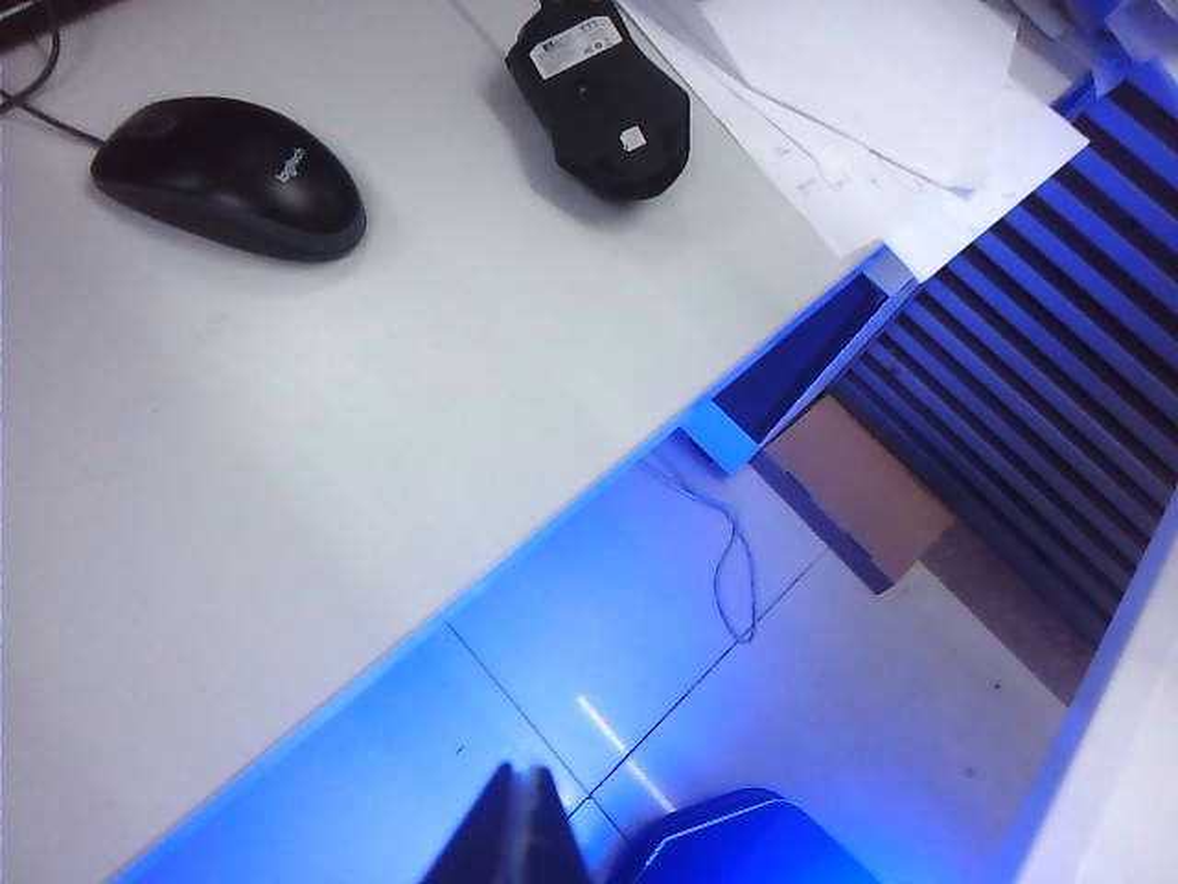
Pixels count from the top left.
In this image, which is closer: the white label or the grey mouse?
the grey mouse
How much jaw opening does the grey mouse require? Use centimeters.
approximately 5.9 centimetres
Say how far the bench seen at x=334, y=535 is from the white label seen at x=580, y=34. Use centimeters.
approximately 26.7 centimetres
